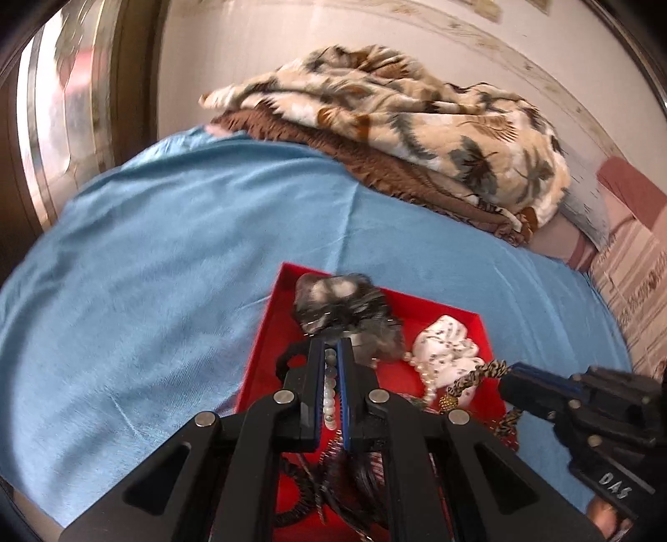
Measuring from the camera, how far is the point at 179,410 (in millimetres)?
149

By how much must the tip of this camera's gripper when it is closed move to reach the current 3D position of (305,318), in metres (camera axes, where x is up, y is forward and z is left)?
(0.003, 0.076, 0.021)

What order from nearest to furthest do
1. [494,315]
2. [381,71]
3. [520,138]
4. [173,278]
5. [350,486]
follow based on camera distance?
[350,486] < [173,278] < [494,315] < [520,138] < [381,71]

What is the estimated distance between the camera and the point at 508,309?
1.135 ft

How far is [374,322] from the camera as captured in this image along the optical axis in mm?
201

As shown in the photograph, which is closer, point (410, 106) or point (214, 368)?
point (214, 368)

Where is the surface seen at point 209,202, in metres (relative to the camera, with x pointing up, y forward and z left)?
(0.116, 0.341, 0.183)

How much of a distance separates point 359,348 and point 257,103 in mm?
607

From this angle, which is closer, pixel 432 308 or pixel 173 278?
pixel 173 278

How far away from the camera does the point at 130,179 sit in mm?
335

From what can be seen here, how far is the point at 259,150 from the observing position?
1.501ft

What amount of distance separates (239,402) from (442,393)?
0.182 m

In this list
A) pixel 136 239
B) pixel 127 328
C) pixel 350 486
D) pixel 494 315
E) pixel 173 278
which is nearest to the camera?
pixel 350 486

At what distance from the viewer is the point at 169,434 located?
5.24 inches

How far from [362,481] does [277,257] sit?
0.247 meters

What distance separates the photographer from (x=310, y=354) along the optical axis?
0.346ft

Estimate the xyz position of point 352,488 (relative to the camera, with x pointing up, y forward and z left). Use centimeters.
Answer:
(-13.3, 12.2, -1.3)

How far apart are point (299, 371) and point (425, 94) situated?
0.676m

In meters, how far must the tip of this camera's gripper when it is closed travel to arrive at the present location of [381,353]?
0.071

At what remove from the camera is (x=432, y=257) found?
389 millimetres

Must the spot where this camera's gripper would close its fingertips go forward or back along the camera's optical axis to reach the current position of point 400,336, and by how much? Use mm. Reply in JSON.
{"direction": "forward", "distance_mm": 71}

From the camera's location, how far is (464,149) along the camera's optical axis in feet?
1.408

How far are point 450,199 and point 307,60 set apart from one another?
0.551m

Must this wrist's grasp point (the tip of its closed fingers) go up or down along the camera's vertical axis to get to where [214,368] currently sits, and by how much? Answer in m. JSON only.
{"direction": "down", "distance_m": 0.038}

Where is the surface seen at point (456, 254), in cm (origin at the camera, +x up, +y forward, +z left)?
(4.5, 41.9, -22.4)

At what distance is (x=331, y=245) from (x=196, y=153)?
1.101ft

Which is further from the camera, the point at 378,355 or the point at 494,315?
the point at 494,315
